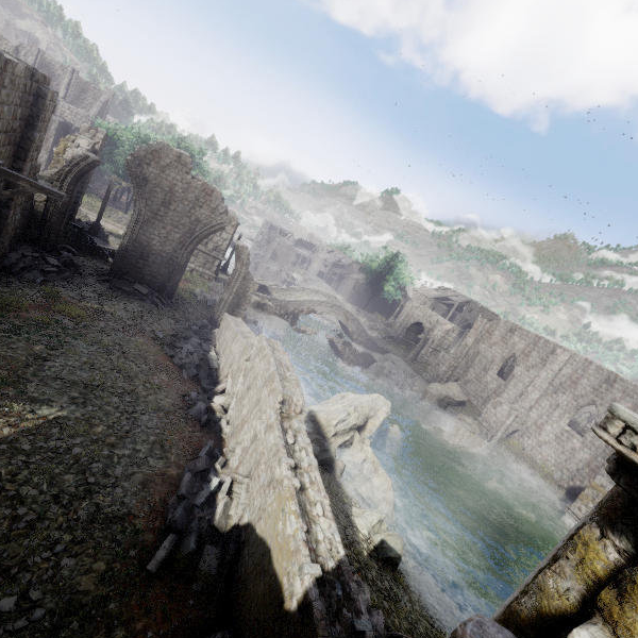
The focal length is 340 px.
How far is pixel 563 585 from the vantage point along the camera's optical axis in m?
2.27

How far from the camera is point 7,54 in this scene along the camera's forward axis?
9.85m

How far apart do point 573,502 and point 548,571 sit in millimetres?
31954

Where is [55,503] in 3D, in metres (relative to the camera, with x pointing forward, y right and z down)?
(6.22, -4.83, 3.39)

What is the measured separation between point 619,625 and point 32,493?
27.0 feet

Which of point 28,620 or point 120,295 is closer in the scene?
point 28,620

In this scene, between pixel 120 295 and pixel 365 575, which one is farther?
pixel 120 295

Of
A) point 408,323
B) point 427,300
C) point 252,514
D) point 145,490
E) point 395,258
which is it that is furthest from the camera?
point 395,258

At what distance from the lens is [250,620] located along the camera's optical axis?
206 inches

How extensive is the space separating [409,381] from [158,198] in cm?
3031

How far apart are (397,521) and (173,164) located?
20114mm

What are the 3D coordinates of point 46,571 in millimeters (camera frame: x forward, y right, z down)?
(5206, -4196, 3888)

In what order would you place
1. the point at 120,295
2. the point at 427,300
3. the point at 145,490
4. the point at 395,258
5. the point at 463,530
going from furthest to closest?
1. the point at 395,258
2. the point at 427,300
3. the point at 463,530
4. the point at 120,295
5. the point at 145,490

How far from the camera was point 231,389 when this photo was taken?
40.5ft

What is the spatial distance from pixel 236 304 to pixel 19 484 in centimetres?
1565

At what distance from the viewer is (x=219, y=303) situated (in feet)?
69.3

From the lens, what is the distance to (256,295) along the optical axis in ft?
113

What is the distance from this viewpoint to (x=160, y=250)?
18486 millimetres

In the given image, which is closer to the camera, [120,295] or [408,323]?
[120,295]

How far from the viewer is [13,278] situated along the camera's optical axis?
1345cm

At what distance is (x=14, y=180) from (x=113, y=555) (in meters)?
8.21

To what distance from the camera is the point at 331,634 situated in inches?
163

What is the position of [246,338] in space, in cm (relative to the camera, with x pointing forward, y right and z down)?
(1431, -307, 84)
